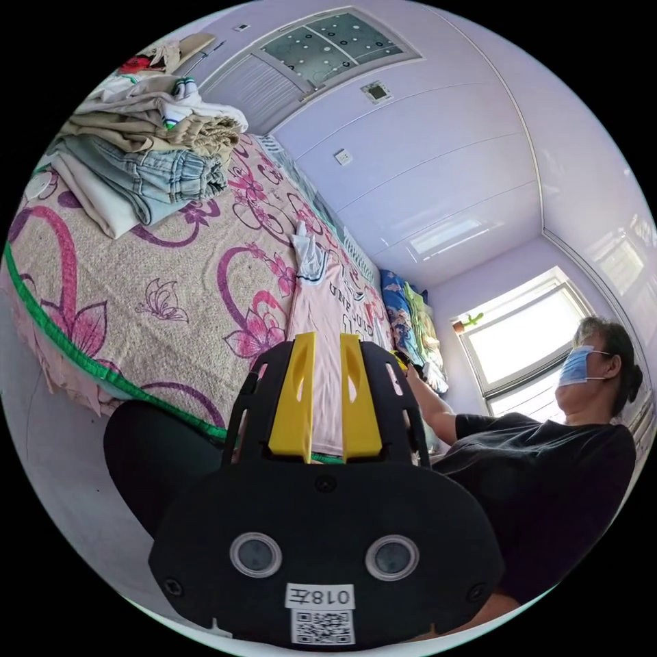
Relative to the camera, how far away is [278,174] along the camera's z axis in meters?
0.690

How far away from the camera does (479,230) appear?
1.384m

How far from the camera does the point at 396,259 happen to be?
1723 millimetres

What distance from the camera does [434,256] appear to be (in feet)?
5.510

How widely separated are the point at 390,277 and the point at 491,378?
4.107 feet

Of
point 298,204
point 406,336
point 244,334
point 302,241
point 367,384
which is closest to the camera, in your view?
point 367,384

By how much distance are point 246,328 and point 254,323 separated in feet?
0.063

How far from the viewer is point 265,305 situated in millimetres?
344

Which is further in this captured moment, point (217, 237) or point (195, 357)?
point (217, 237)

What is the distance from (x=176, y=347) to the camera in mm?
180

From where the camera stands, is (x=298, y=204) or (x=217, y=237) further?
(x=298, y=204)

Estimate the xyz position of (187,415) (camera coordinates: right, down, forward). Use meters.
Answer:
(-0.176, 0.099, 0.184)

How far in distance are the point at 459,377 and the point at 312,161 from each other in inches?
80.93

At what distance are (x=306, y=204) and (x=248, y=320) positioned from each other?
2.848 ft

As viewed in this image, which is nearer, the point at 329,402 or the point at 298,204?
the point at 329,402

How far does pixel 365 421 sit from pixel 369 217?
5.583ft

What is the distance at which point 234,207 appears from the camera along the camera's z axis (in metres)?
0.367

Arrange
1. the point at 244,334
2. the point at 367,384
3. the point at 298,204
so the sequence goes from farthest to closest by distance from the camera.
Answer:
the point at 298,204 > the point at 244,334 > the point at 367,384

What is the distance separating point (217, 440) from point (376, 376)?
24.6 centimetres

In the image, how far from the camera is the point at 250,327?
11.37 inches

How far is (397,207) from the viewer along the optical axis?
1.326 m

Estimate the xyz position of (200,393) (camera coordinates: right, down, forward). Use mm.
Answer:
(-160, 73, 196)

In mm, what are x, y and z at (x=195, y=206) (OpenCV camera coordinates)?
(-250, -235, 254)
